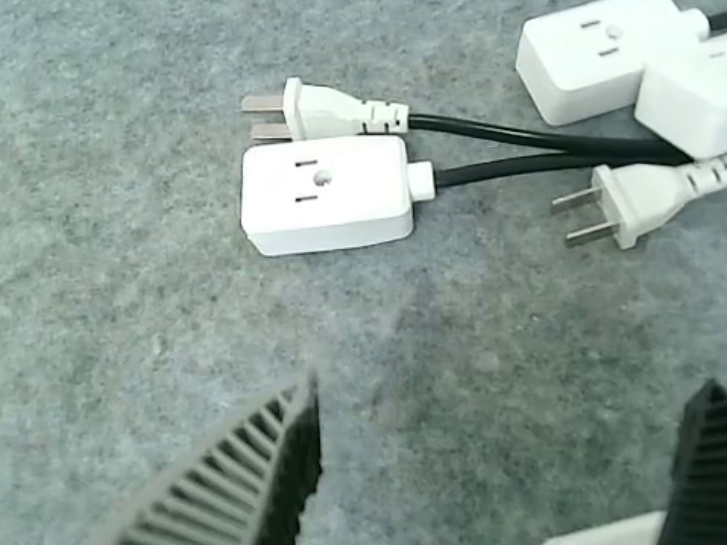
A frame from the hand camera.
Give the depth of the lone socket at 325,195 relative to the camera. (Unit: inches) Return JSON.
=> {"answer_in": 7.7}
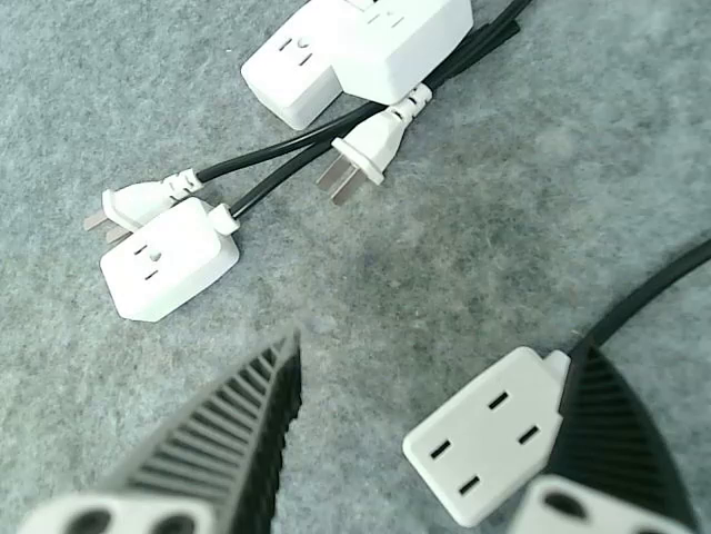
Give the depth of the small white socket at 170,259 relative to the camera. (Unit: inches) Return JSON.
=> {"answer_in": 7.4}
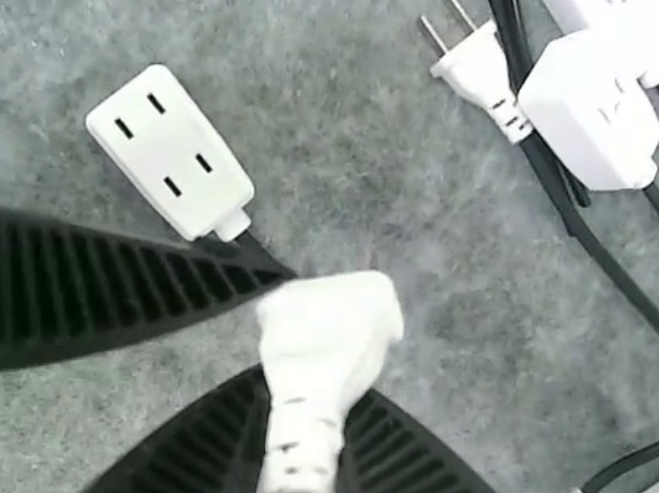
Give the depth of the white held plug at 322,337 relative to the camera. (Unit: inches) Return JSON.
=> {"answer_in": 4.4}
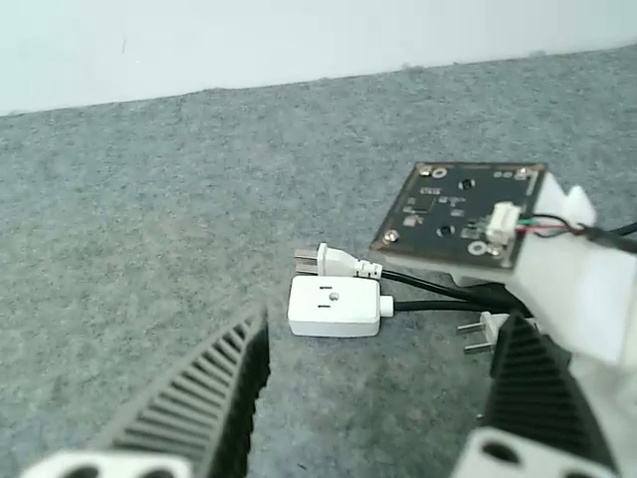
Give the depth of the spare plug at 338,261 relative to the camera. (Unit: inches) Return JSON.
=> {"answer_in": 10.3}
